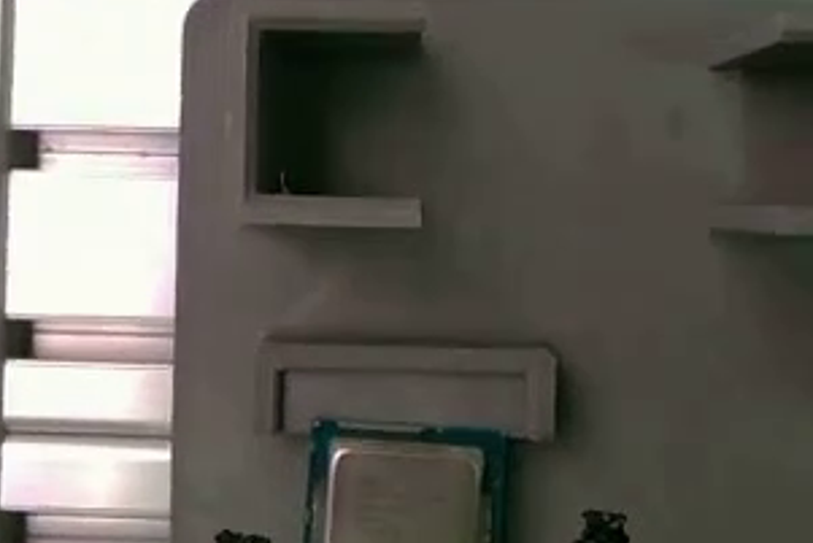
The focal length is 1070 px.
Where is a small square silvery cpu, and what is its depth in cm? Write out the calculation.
Position in the image: (406, 503)
Edge pixels: (305, 514), (502, 526)
Apparent size = sqrt((502 - 305)^2 + (526 - 514)^2) = 197 px
Physical size: about 3.8 cm
Distance from the camera = focal length * physical size / apparent size = 1070 * 3.8 / 197 = 20.6 cm
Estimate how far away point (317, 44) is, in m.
0.202
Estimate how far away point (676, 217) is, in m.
0.218
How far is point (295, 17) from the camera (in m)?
0.185
